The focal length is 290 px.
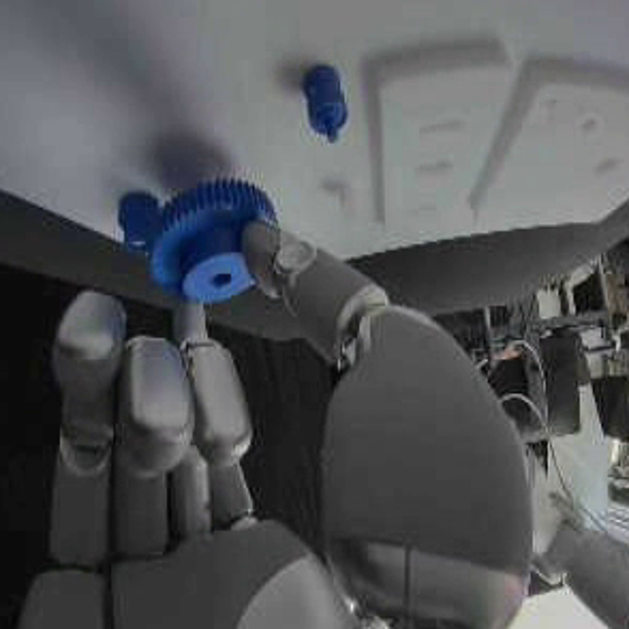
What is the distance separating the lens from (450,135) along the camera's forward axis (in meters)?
0.121

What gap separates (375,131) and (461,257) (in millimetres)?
228

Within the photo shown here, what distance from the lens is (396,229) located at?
0.224m

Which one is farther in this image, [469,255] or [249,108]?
[469,255]

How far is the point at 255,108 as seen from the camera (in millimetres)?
103

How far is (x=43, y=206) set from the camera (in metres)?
0.105

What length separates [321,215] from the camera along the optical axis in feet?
0.627

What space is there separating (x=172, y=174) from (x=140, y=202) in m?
0.021

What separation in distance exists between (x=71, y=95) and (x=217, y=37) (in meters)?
0.053

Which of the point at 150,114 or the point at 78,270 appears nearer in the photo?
the point at 150,114

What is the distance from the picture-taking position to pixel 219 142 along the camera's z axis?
114 mm

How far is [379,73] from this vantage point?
0.093 m

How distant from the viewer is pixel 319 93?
9.1cm

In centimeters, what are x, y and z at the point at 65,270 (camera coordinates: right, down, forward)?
(-20.1, -3.6, 17.7)

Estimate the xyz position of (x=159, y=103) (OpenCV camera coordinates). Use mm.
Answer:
(-53, -65, 87)

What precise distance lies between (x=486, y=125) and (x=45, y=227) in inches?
9.67

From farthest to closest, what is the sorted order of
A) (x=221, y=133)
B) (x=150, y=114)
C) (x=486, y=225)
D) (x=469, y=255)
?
(x=469, y=255), (x=486, y=225), (x=221, y=133), (x=150, y=114)

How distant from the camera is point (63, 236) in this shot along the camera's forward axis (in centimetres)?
14.1

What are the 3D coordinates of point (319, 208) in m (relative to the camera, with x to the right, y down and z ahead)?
(0.004, -0.054, 0.183)

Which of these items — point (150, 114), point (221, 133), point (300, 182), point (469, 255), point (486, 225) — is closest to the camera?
point (150, 114)

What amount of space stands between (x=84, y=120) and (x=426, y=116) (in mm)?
135

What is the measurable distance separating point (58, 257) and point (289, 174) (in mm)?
178

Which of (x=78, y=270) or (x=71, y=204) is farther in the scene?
(x=78, y=270)
